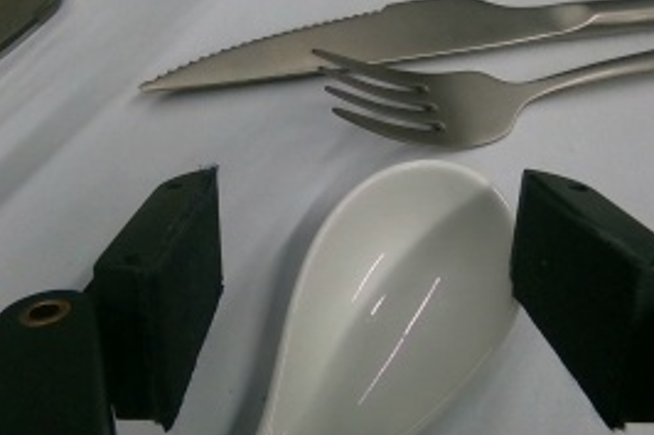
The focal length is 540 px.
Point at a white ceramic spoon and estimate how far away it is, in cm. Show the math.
Pixel: (404, 308)
Opposite edges: (291, 300), (491, 351)
Size in the image = sqrt((491 - 291)**2 + (351 - 300)**2) = 206 px
Actual size ~ 4.0 cm
Distance = focal length * actual size / size in the image = 540 * 4.0 / 206 = 10.5 cm
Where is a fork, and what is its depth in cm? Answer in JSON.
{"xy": [451, 109], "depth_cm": 14.2}
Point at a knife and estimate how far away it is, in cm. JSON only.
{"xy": [429, 28], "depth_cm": 15.3}
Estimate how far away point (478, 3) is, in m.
0.159
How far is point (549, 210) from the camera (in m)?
0.085
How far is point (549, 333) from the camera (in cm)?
8.3
